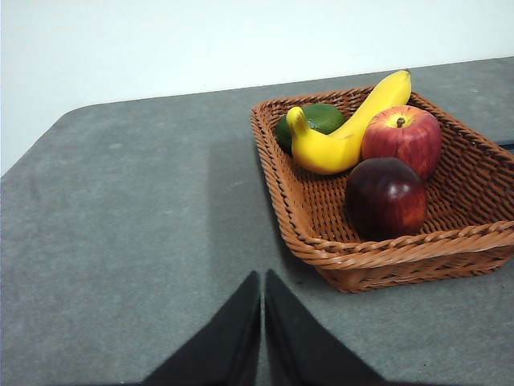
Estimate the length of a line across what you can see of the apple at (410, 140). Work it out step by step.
Actual size ≈ 6.6 cm
Edge pixels: (368, 126), (440, 150)
Size in pixels = √((440 - 368)² + (150 - 126)²) = 76 px
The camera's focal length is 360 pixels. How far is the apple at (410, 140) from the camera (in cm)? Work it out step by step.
Depth = focal length × actual size / size in pixels = 360 × 6.6 / 76 = 31.3 cm
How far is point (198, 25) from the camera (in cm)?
63.0
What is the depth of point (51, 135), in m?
0.569
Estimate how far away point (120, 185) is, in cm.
42.0
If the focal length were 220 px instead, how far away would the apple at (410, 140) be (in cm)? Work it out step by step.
Depth = focal length × actual size / size in pixels = 220 × 6.6 / 76 = 19.1 cm
